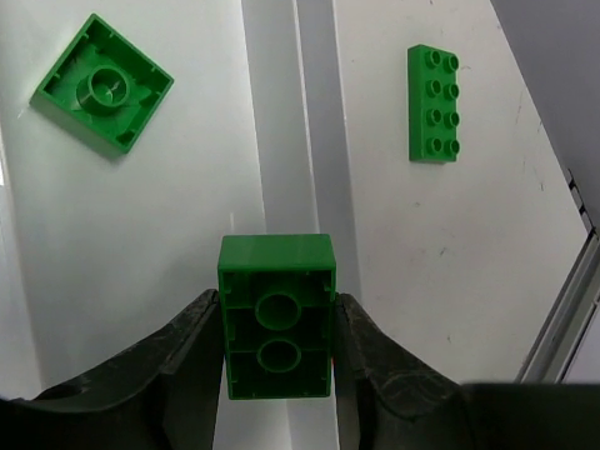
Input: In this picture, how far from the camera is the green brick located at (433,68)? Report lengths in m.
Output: 0.272 meters
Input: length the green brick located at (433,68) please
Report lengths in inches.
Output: 2.4 inches
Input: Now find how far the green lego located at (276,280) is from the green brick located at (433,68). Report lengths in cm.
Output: 19.4 centimeters
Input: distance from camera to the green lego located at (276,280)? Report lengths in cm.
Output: 13.3 centimeters
